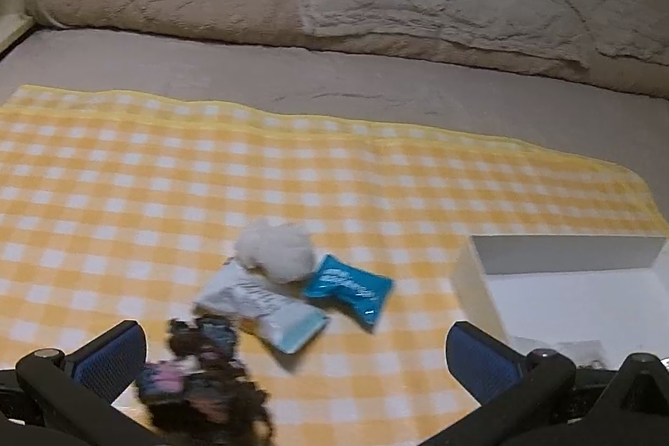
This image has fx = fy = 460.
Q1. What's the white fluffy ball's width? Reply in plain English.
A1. The width across the white fluffy ball works out to 4.9 centimetres.

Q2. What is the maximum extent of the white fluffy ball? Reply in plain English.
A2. Along its longest axis, the white fluffy ball measures 7.2 centimetres.

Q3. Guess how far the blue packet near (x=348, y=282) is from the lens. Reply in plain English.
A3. The distance from the camera to the blue packet near (x=348, y=282) comes out to 37.7 centimetres.

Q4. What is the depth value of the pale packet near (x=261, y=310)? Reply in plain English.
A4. In this image, the depth of the pale packet near (x=261, y=310) is roughly 33.0 centimetres.

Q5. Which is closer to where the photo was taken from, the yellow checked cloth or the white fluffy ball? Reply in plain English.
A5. Measured from the camera, the closer of the yellow checked cloth and the white fluffy ball is the white fluffy ball.

